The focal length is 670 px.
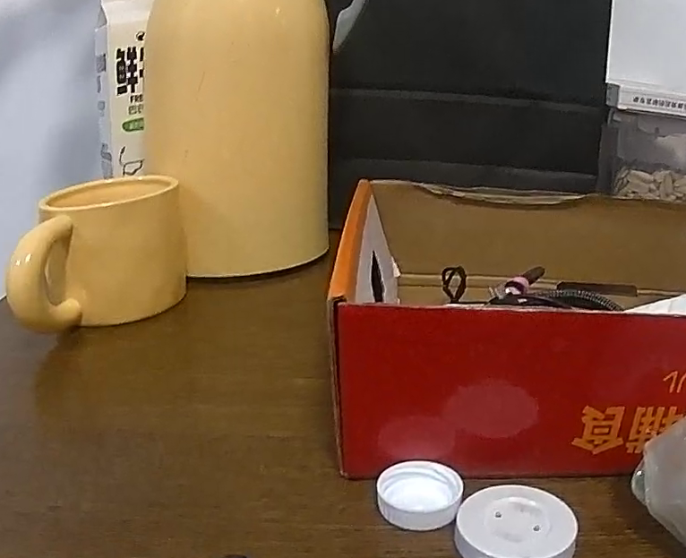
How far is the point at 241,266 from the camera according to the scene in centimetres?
46.5

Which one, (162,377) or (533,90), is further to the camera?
(533,90)

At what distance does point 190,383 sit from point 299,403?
0.200 feet

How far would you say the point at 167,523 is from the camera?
221 millimetres

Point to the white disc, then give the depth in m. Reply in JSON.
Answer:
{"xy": [514, 534], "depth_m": 0.194}

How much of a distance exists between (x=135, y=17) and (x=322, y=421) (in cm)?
39.8

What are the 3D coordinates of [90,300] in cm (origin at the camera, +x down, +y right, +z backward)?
(0.8, -15.6, -39.2)

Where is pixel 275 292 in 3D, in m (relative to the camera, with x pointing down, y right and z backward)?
(0.008, -0.045, -0.444)

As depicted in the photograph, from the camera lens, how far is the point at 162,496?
0.237m

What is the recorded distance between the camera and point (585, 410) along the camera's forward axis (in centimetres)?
22.3

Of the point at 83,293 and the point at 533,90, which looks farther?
the point at 533,90

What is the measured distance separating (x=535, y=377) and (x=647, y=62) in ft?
1.782

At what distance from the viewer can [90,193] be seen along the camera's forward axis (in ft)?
1.468

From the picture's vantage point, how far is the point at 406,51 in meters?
0.561

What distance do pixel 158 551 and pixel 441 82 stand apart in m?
0.463

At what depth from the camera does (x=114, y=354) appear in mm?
363

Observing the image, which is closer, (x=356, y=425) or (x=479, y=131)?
(x=356, y=425)

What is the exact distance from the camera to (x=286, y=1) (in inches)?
17.16
